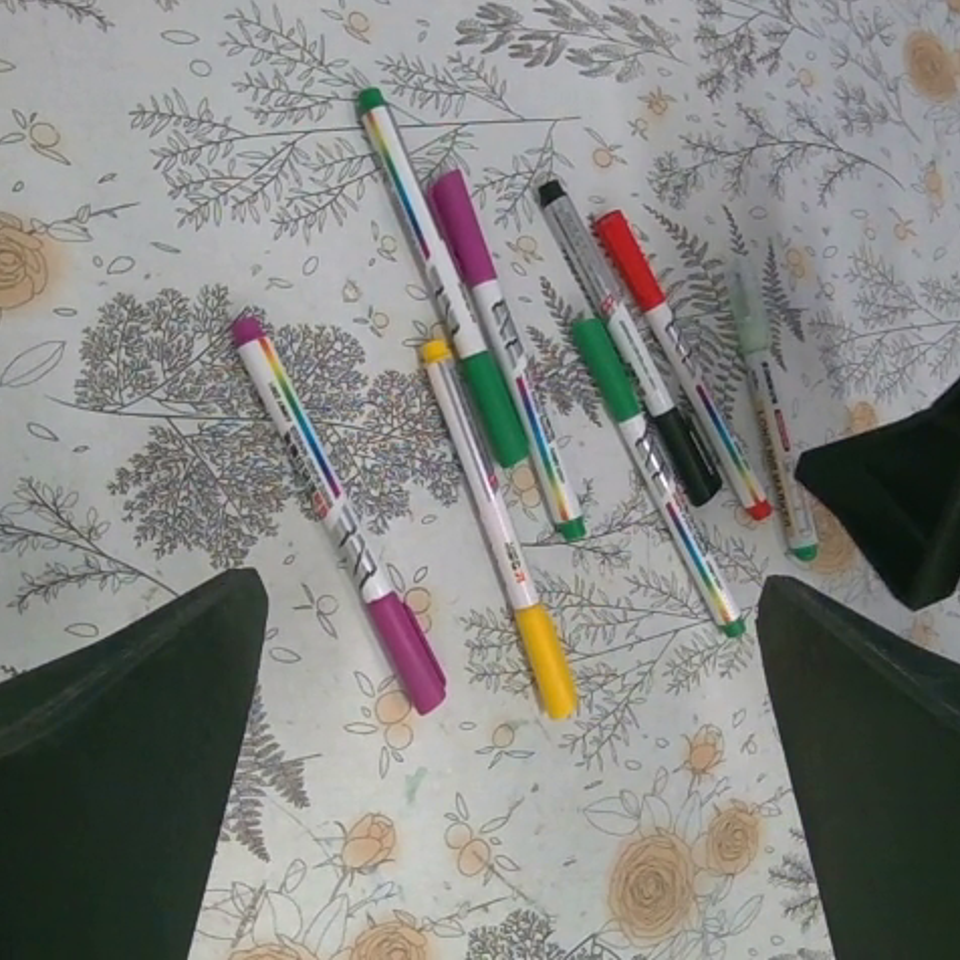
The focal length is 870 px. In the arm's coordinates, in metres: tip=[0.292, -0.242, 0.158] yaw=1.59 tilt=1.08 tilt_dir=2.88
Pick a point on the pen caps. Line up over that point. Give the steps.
Pen caps: at (493, 406)
Spot straight below the gripper: (303, 599)
Offset right in the image ≈ 0.061 m
Offset up in the image ≈ 0.069 m
Image right, in the arm's axes = (cos(yaw), sin(yaw)) = (cos(1.59), sin(1.59)) = (-0.019, 1.000)
Image up, in the arm's axes = (-sin(yaw), cos(yaw)) = (-1.000, -0.019)
Move = offset right × image right + offset up × image up = 0.061 × (-0.019, 1.000) + 0.069 × (-1.000, -0.019) = (-0.070, 0.060) m
Target = tip + move = (0.292, -0.242) + (-0.070, 0.060) = (0.222, -0.182) m
Distance to move = √((-0.070)² + 0.060²) = 0.092 m
Lined up already (within 0.02 m)? 0.092 ≥ 0.02, so no
